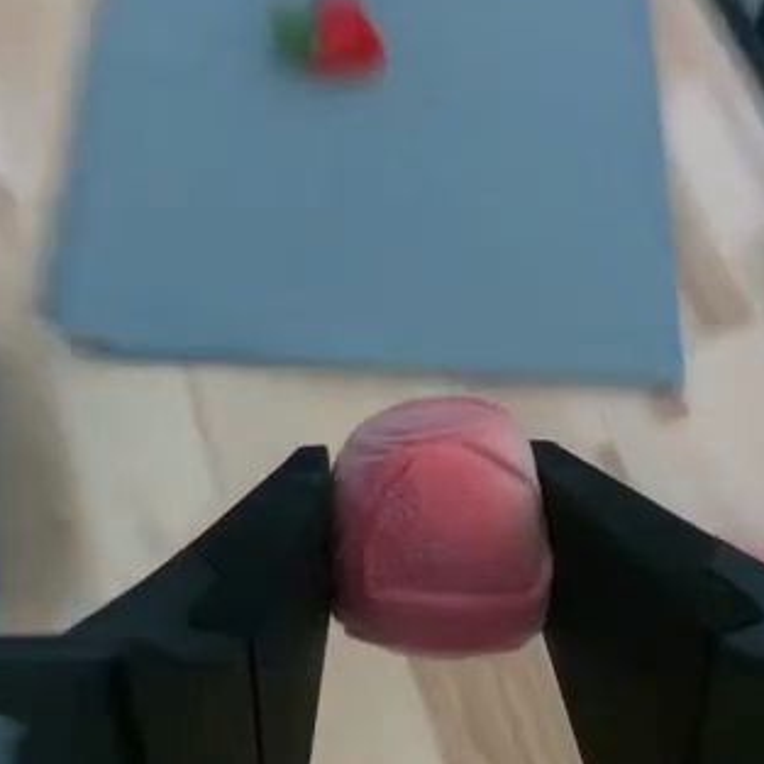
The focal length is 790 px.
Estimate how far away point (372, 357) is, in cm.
29.0
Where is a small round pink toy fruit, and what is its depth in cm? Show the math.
Position in the image: (438, 518)
Edge pixels: (438, 398), (444, 654)
Size in pixels = sqrt((444 - 438)^2 + (654 - 398)^2) = 256 px
Real size ≈ 3.0 cm
Distance from the camera = focal length * real size / size in pixels = 790 * 3.0 / 256 = 9.3 cm
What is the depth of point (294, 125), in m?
0.317
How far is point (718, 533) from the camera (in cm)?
28.7
